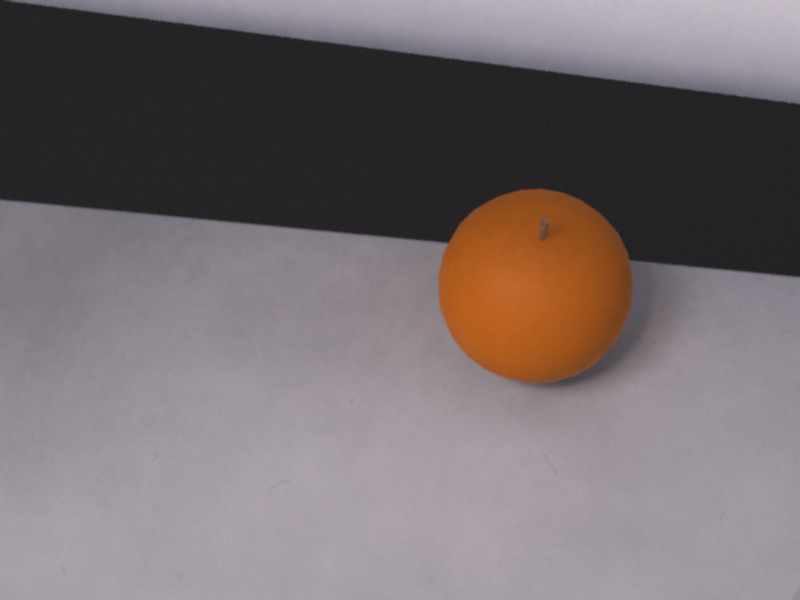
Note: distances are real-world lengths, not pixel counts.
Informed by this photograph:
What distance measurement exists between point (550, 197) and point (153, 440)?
15.6 centimetres

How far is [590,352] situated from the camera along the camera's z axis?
59.2cm

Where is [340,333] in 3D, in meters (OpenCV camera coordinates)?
(-0.021, 0.012, 0.634)

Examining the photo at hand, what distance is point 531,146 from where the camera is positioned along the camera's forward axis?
1.654m

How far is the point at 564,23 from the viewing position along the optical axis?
279mm

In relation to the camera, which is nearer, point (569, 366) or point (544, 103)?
point (569, 366)

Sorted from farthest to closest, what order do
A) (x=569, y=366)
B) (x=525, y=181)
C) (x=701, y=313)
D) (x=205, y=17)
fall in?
(x=525, y=181)
(x=701, y=313)
(x=569, y=366)
(x=205, y=17)

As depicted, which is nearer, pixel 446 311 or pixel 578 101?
pixel 446 311

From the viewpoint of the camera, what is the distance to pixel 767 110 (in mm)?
1678

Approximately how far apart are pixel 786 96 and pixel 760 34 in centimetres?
1.4

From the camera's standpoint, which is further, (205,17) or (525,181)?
(525,181)

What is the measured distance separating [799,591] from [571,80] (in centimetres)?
126.2

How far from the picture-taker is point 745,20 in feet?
0.868

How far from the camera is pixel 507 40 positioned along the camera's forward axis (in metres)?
0.287

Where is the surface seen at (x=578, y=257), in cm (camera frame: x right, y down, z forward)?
(5.7, -1.4, 58.2)

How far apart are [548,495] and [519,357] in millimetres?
50

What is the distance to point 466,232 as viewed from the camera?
596mm

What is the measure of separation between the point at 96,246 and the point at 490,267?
0.153 m

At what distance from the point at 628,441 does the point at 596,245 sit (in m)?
0.072

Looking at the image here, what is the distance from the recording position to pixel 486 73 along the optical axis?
1.695m

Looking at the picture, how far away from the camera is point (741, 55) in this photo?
0.269 m

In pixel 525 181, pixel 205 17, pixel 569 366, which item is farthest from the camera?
pixel 525 181

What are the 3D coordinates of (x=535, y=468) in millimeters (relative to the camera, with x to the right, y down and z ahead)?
(45, 56, 608)
